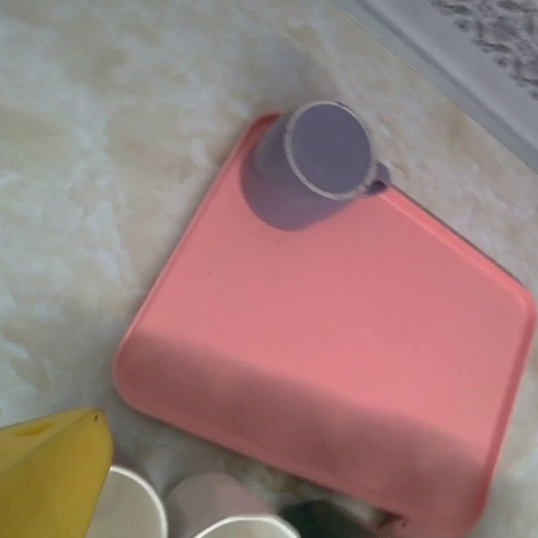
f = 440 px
> Does the pink tray seen at (348,350) fall inside a 19 centimeters radius around the gripper's fingertips?
No
> Would the lavender mug be close enough for the gripper fingertips to reach if they can move at most 30 centimeters in a straight line?
Yes
